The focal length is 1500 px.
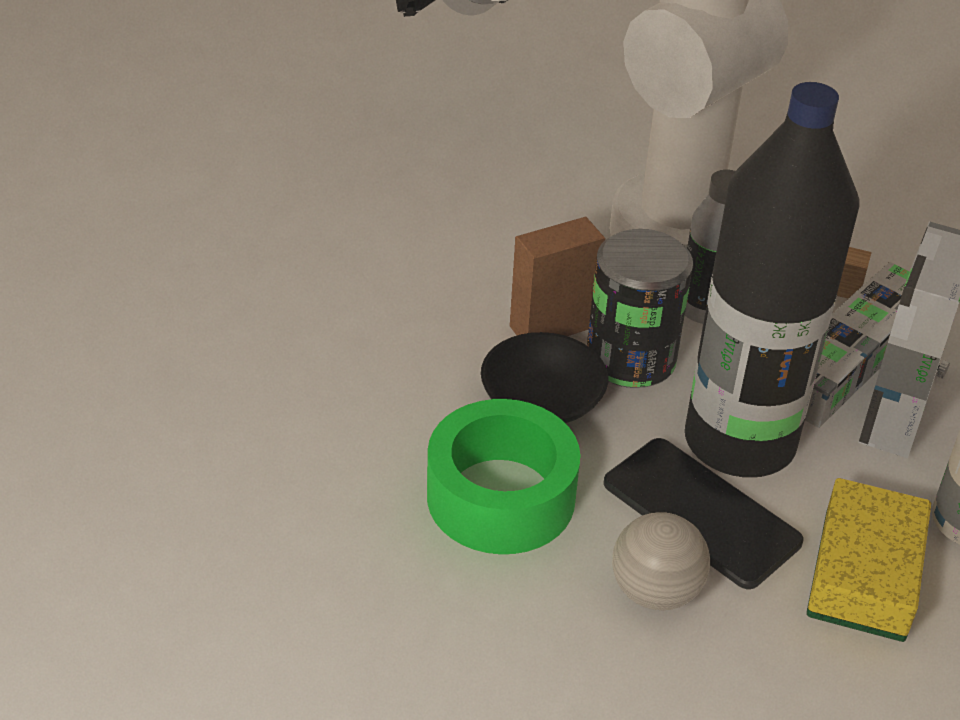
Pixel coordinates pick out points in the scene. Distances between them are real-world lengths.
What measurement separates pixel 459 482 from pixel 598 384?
175 mm

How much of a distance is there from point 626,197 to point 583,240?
0.163 metres

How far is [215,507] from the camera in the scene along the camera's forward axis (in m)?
1.097

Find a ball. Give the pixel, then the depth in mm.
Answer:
(661,561), 998 mm

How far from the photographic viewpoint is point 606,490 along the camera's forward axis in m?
1.123

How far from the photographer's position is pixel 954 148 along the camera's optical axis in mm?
1473

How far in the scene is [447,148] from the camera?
4.734 ft

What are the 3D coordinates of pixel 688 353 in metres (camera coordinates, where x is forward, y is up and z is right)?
(1.239, 0.005, 0.172)

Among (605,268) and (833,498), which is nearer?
(833,498)

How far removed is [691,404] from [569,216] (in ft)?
0.960

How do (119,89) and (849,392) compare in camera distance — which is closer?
(849,392)

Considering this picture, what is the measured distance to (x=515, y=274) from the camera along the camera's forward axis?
1.212m

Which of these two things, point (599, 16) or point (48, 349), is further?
point (599, 16)

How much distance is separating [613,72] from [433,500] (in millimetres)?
641

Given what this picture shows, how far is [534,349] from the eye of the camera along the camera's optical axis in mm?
1210

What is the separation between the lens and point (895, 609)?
100.9cm

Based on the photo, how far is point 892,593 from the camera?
3.322ft

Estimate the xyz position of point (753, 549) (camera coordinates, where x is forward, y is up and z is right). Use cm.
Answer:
(107.5, -13.5, 19.6)

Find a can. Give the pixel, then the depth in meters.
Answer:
(639,305), 1.142 meters
